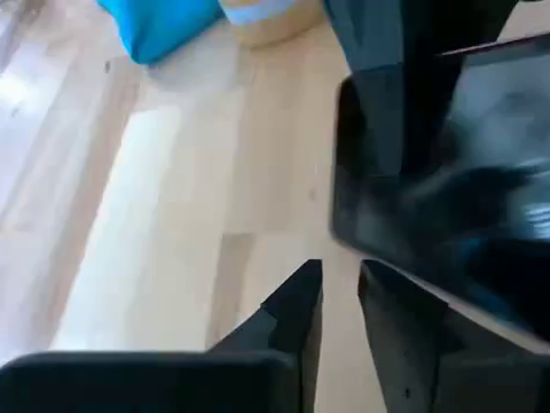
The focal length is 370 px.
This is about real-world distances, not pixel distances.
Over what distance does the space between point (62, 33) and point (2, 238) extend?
0.25 m

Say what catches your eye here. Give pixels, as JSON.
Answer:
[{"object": "black tablet", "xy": [534, 195]}]

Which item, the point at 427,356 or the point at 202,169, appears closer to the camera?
the point at 427,356

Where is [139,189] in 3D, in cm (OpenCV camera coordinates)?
(-8.8, -1.1, 25.0)

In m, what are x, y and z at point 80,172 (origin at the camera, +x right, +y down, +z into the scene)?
(-0.140, -0.025, 0.282)

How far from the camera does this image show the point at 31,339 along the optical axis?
8.79 inches

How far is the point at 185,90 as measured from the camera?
0.929 ft

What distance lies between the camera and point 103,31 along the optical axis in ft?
1.25

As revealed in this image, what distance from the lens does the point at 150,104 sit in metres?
0.29

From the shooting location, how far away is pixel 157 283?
208mm

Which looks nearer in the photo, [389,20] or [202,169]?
[389,20]

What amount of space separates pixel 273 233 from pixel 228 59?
0.15m

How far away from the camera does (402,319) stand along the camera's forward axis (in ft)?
0.23

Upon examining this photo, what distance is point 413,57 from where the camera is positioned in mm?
116

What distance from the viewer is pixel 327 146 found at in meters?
0.21

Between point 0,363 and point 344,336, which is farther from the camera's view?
point 0,363

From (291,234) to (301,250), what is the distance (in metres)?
0.01

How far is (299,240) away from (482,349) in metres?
0.13
